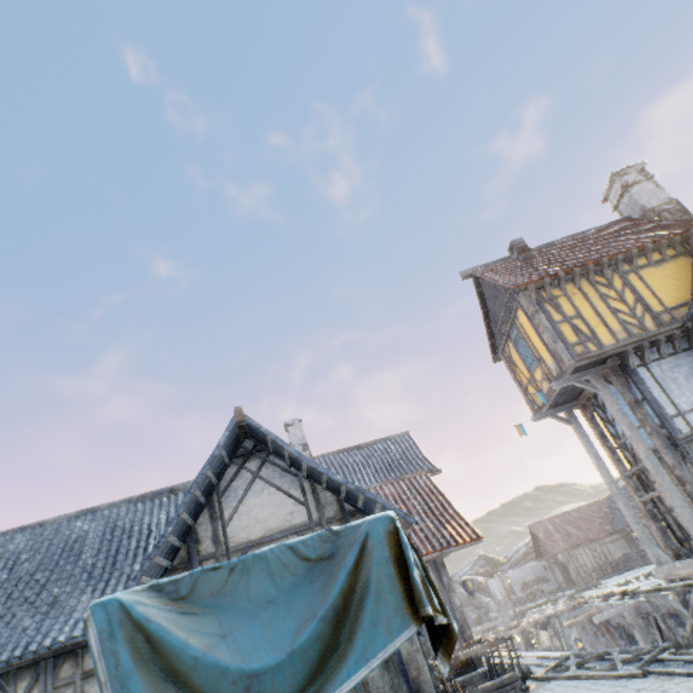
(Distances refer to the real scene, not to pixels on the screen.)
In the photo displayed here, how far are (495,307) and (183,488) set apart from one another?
13.0 meters

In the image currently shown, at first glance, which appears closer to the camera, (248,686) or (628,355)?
(248,686)

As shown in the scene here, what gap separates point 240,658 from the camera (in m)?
3.95

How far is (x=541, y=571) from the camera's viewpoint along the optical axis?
41.6 metres

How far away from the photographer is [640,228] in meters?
17.1

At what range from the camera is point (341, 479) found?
27.0 ft

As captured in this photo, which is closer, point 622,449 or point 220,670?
point 220,670

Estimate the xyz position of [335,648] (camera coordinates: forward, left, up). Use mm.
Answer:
(4108, 101, -2882)

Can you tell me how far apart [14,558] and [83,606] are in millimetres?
2820

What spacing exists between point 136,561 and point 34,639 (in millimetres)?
1954

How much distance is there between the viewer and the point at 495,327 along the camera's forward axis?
60.7 ft

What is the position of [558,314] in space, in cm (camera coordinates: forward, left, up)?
(1463, -679, 95)

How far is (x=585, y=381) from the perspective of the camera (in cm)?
1529

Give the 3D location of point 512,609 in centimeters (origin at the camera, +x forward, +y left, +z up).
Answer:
(3462, -1331, -2118)

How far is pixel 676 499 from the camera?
11965 millimetres

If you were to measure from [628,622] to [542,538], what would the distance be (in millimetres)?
25655

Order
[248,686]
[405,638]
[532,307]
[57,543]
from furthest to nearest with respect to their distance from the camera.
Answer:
[532,307] > [57,543] > [405,638] > [248,686]

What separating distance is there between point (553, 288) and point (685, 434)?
18.9 feet

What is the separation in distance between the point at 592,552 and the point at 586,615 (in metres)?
22.7

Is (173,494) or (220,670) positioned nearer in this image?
(220,670)

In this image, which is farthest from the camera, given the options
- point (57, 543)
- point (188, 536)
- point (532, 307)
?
point (532, 307)

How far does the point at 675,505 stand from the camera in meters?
12.0

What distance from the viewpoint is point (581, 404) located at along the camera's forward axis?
16545mm
